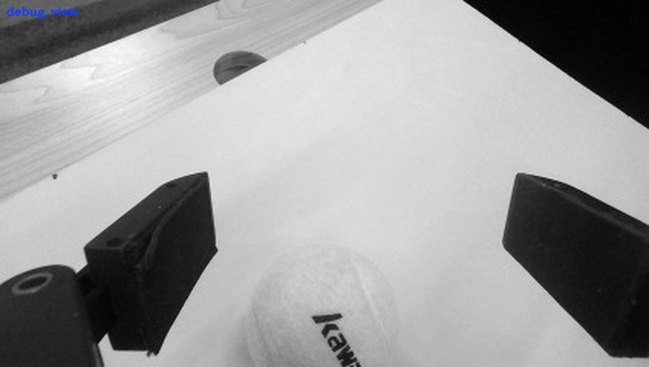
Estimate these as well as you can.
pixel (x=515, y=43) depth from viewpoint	34 centimetres
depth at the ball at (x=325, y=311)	12 centimetres
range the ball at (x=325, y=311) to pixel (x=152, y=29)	28 centimetres
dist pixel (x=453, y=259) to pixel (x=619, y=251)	15 centimetres
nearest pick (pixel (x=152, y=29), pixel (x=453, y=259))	pixel (x=453, y=259)
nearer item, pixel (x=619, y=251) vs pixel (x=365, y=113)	pixel (x=619, y=251)
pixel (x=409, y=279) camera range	20 centimetres
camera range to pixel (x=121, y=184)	19 centimetres
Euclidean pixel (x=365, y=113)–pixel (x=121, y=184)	17 centimetres
